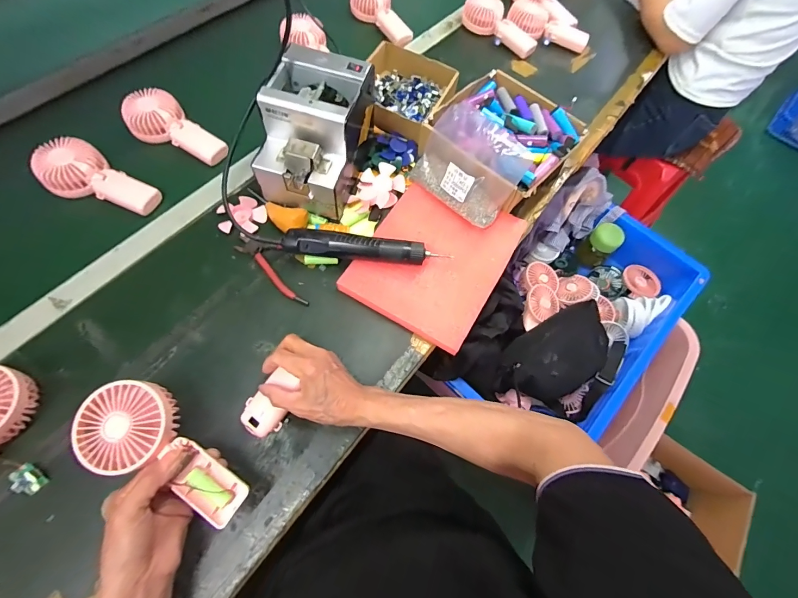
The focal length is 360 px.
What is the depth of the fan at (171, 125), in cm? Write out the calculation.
Edge pixels: (129, 93), (212, 166)
Real size: about 18.5 cm
Apparent size = sqrt((212 - 129)^2 + (166 - 93)^2) = 111 px
Distance = focal length * real size / apparent size = 360 * 18.5 / 111 = 60.0 cm
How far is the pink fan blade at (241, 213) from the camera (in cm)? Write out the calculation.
Edge pixels: (216, 212), (267, 212)
Real size: about 7.8 cm
Apparent size = 267 - 216 = 51 px
Distance = focal length * real size / apparent size = 360 * 7.8 / 51 = 55.1 cm
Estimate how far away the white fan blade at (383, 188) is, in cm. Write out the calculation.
Edge pixels: (357, 185), (405, 185)
Real size: about 8.0 cm
Apparent size = 405 - 357 = 48 px
Distance = focal length * real size / apparent size = 360 * 8.0 / 48 = 60.0 cm
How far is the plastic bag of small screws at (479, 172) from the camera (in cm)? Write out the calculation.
Edge pixels: (431, 130), (514, 191)
Real size: about 15.6 cm
Apparent size = sqrt((514 - 431)^2 + (191 - 130)^2) = 103 px
Distance = focal length * real size / apparent size = 360 * 15.6 / 103 = 54.5 cm
